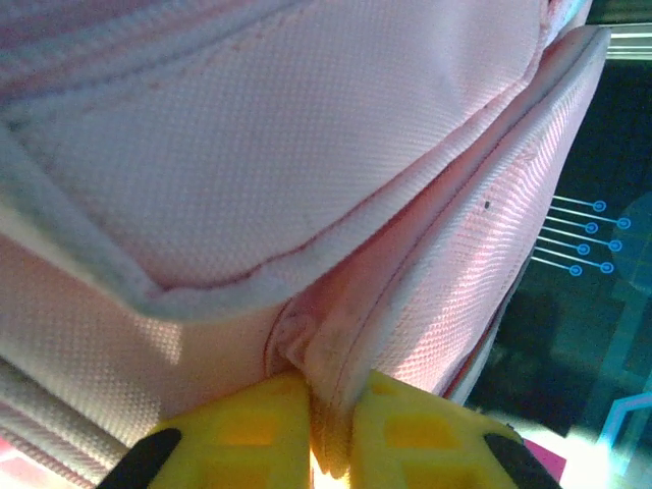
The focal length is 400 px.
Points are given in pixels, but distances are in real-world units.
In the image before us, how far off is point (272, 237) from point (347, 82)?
37 millimetres

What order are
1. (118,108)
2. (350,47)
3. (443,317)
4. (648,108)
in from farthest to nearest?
(648,108) > (443,317) > (350,47) > (118,108)

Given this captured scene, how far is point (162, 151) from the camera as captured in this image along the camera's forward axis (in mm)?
63

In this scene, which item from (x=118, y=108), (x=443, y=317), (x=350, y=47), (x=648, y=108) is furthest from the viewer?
(x=648, y=108)

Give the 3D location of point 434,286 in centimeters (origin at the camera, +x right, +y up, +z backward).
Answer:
(3.0, -1.2, -10.9)

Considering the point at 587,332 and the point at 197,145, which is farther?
the point at 587,332

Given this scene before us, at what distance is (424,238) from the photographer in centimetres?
9.6

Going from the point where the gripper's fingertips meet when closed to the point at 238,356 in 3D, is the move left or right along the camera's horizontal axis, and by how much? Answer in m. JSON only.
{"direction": "left", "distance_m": 0.019}

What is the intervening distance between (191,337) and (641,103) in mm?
782

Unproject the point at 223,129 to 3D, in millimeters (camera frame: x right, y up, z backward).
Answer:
(-18, 20, -69)

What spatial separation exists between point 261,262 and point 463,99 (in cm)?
7.5

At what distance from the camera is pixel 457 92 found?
0.108 m

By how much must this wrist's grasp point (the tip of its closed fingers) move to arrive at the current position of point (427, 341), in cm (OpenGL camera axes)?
(2.8, 0.6, -2.2)

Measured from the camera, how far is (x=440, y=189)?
10.6 cm

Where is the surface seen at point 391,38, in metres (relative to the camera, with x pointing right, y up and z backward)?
(0.015, 0.047, -0.090)

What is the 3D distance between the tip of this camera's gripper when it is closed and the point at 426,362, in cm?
3.9

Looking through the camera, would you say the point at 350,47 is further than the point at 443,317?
No

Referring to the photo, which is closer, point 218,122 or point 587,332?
point 218,122

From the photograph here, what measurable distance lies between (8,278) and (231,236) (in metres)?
0.032

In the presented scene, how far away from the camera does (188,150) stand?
66mm

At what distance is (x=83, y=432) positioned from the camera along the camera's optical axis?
0.215 ft

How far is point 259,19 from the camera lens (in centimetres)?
6.8

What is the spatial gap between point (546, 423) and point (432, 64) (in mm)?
764

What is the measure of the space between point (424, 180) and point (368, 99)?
0.026m

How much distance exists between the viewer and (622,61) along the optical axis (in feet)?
2.051

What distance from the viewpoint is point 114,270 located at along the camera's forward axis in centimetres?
5.8

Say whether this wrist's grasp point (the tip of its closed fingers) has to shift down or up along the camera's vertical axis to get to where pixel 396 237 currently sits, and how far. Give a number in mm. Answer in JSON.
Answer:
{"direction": "up", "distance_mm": 36}
